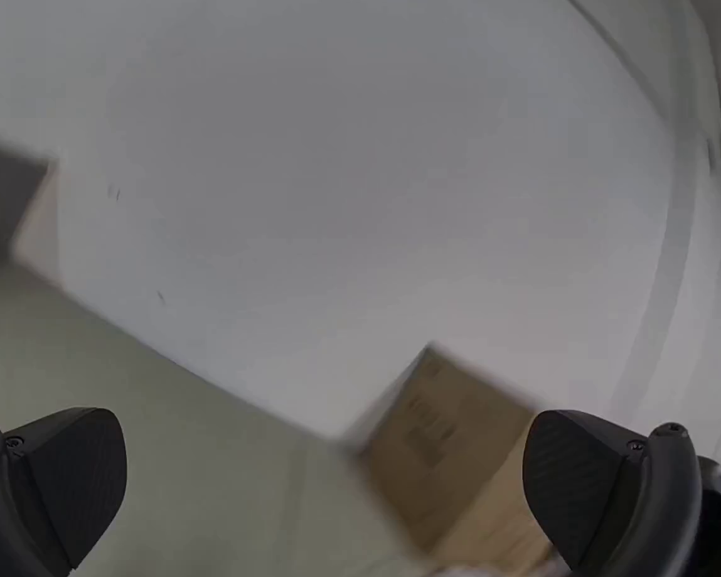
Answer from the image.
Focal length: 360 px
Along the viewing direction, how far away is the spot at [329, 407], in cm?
127.6 cm
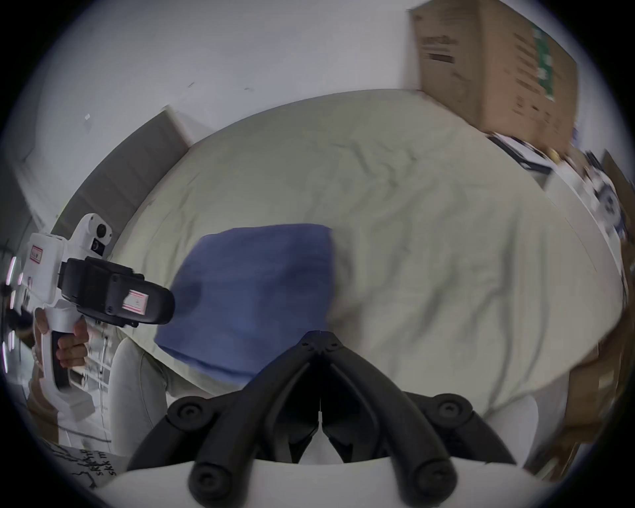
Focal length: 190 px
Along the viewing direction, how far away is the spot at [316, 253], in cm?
22.6 cm
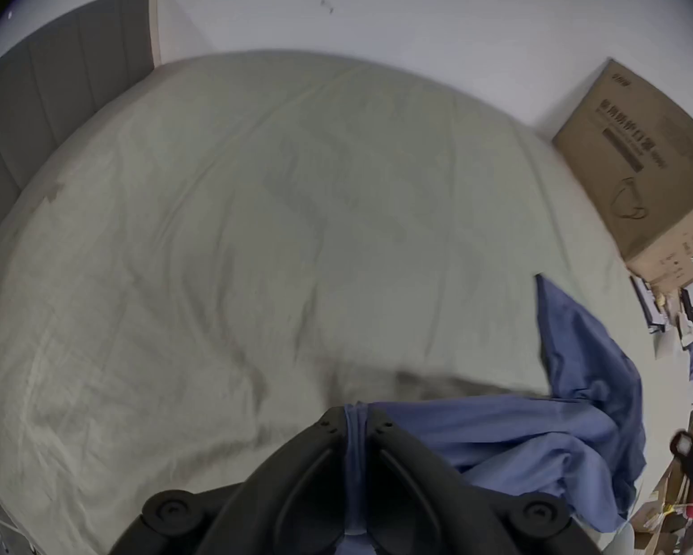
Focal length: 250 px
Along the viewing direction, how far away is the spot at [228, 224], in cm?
21.4 cm
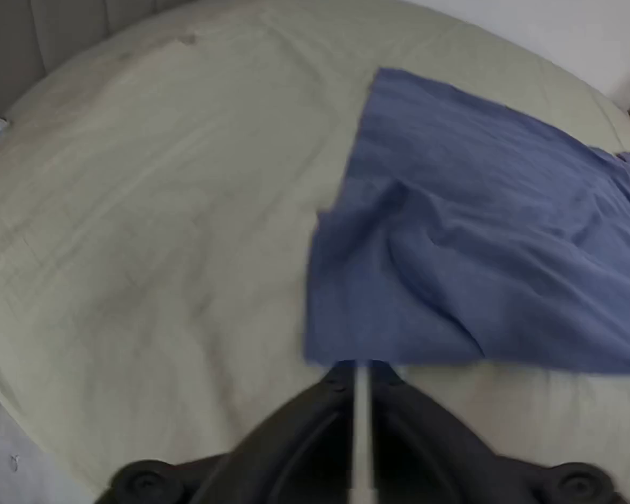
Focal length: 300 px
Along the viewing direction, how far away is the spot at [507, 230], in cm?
20.4 cm
